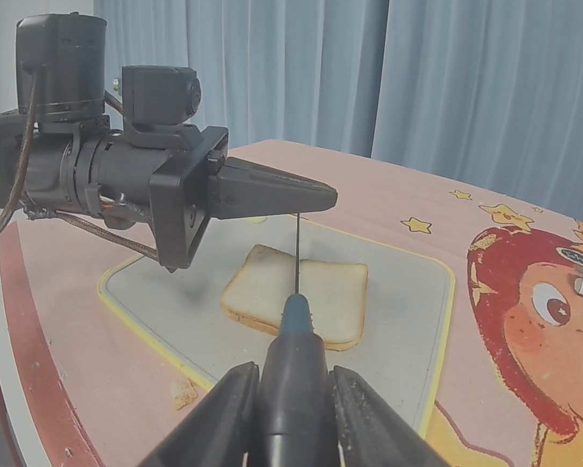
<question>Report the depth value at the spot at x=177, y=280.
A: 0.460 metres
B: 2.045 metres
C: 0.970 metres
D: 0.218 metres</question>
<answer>D: 0.218 metres</answer>
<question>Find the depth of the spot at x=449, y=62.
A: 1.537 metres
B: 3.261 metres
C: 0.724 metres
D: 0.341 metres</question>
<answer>C: 0.724 metres</answer>
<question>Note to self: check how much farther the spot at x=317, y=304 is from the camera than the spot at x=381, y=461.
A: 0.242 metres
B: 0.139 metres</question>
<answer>B: 0.139 metres</answer>
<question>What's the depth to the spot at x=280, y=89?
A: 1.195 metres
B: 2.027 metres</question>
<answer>A: 1.195 metres</answer>
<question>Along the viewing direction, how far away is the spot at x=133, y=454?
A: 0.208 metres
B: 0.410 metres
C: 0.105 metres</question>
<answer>C: 0.105 metres</answer>
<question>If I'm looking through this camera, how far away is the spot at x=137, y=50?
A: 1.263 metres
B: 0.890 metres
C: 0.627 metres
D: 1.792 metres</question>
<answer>D: 1.792 metres</answer>
